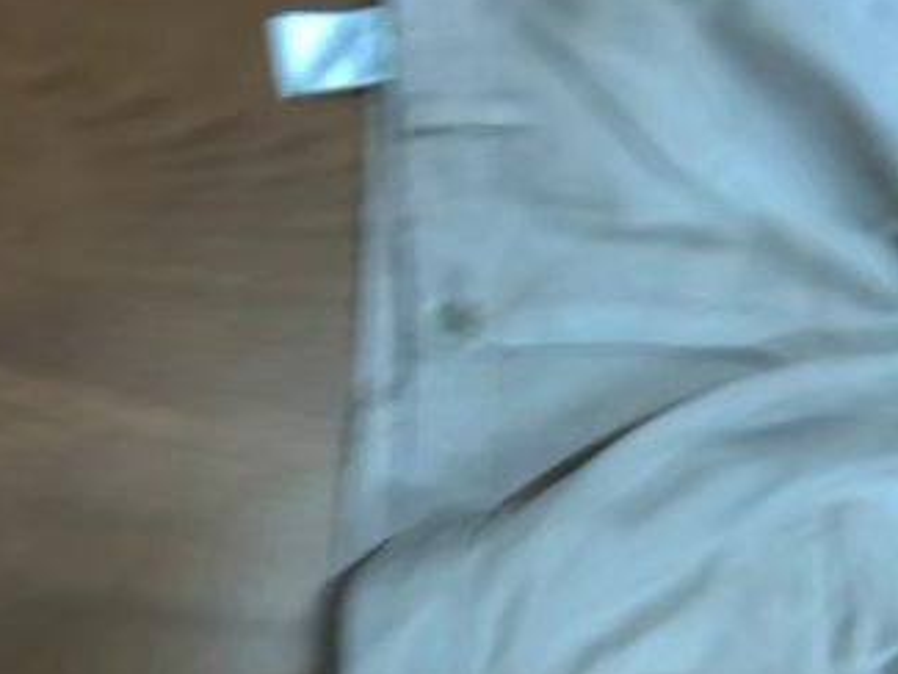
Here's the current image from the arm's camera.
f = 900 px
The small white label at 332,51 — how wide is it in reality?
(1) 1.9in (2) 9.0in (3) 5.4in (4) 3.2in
(1) 1.9in
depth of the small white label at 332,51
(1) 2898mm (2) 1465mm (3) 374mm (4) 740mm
(3) 374mm
